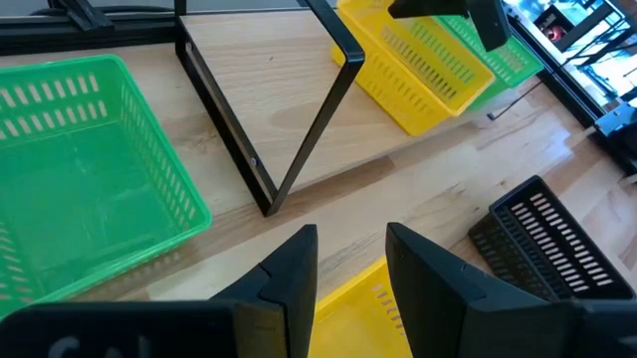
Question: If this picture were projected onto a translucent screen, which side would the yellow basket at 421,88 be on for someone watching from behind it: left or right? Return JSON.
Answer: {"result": "left"}

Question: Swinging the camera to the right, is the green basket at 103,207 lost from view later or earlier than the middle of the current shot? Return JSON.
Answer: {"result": "earlier"}

